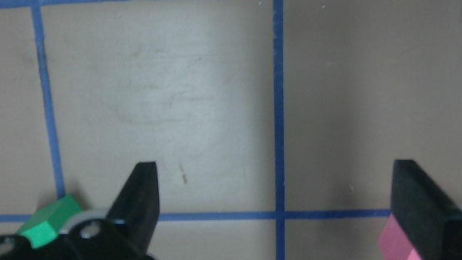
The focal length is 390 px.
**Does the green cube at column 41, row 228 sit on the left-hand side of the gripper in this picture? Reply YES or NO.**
YES

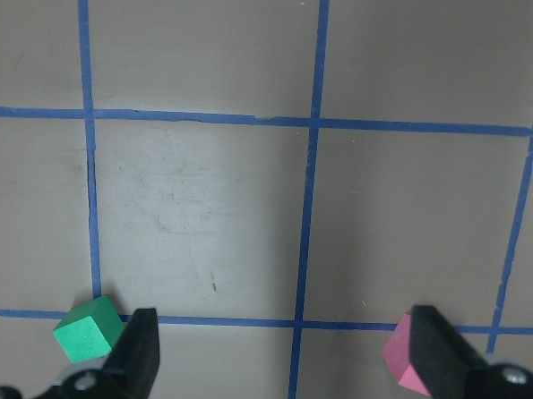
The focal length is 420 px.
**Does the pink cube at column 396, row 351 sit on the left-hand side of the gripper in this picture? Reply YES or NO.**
NO

